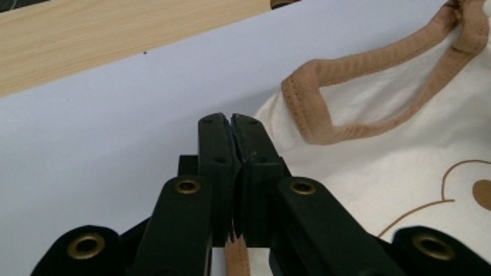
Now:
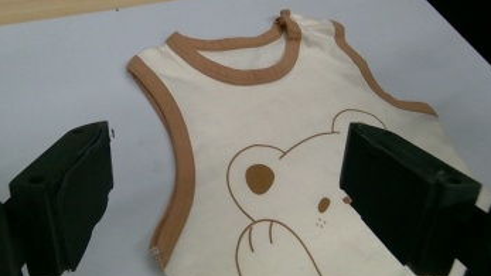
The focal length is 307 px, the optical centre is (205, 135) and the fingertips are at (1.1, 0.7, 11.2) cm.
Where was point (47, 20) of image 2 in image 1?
[66, 77]
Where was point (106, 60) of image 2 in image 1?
[136, 122]
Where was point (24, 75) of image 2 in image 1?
[41, 155]
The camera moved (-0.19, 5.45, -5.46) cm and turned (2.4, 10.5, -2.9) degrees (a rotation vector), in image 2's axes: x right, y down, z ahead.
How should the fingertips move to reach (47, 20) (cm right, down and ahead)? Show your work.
In image 1: (66, 77)
Lens distortion: small
Corrected for the turn = (66, 77) rotated by (-2.4, -10.5, 2.9) degrees = (-4, 76)
Disparity in y = 76 - 20 = 56 px
Pixels from centre = 76 - 135 = -59 px
Depth = (focal length * move down - pixels from centre * move ahead) / disparity = (307 * 5.45 - (-59) * (-5.46)) / 56 = (1673.15 - 322.14) / 56 = 1351.01 / 56 = 24.1 cm
Right of the camera = (x - centre x) * depth / focal length = (47 - 205) * 24.1 / 307 = -12.4 cm
Down from the camera = (y - centre y) * depth / focal length = (20 - 135) * 24.1 / 307 = -9.0 cm
Offset = (right, down, depth) - fingertips = (-12.4, -9.0, 24.1) - (1.1, 0.7, 11.2) = (-13.5, -9.7, 12.9) cm
Would the fingertips close on that exact spot? no
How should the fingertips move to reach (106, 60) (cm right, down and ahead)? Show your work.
In image 1: (136, 122)
Lens distortion: small
Corrected for the turn = (136, 122) rotated by (-2.4, -10.5, 2.9) degrees = (74, 129)
Disparity in y = 129 - 60 = 69 px
Pixels from centre = 129 - 135 = -6 px
Depth = (focal length * move down - pixels from centre * move ahead) / disparity = (307 * 5.45 - (-6) * (-5.46)) / 69 = (1673.15 - 32.76) / 69 = 1640.39 / 69 = 23.8 cm
Right of the camera = (x - centre x) * depth / focal length = (106 - 205) * 23.8 / 307 = -7.7 cm
Down from the camera = (y - centre y) * depth / focal length = (60 - 135) * 23.8 / 307 = -5.8 cm
Offset = (right, down, depth) - fingertips = (-7.7, -5.8, 23.8) - (1.1, 0.7, 11.2) = (-8.8, -6.5, 12.6) cm
Would the fingertips close on that exact spot? no
